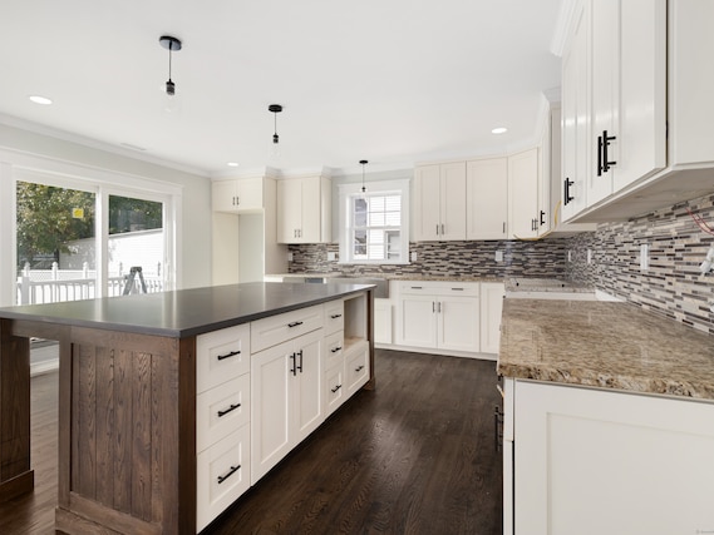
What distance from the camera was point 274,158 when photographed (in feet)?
9.79

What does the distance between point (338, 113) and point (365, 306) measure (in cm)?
167

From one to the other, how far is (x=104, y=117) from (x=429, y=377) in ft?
12.3

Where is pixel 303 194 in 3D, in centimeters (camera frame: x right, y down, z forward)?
(-76, -102, 539)

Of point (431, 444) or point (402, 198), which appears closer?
point (431, 444)

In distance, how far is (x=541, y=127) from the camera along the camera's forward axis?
11.4ft

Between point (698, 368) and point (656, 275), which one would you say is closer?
point (698, 368)

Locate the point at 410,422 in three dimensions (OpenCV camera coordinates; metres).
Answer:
(0.36, 1.06, 2.64)

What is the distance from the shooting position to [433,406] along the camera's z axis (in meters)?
2.95

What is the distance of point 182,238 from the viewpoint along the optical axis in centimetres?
500

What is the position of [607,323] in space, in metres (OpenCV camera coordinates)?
(0.95, 0.21, 1.51)

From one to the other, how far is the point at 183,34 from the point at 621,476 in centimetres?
267

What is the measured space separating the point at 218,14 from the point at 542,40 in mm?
1802

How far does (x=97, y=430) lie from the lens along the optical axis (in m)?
1.52

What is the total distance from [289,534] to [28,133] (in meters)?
4.04

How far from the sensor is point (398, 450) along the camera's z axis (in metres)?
2.26

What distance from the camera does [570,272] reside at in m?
4.19

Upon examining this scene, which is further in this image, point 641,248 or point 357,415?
point 357,415

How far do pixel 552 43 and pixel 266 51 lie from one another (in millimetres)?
1674

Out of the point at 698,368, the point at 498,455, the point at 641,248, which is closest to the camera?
the point at 698,368

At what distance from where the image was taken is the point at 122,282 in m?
4.44

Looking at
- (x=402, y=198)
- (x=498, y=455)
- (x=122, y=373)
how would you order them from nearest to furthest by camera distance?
(x=122, y=373)
(x=498, y=455)
(x=402, y=198)

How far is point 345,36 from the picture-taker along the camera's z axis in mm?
2189
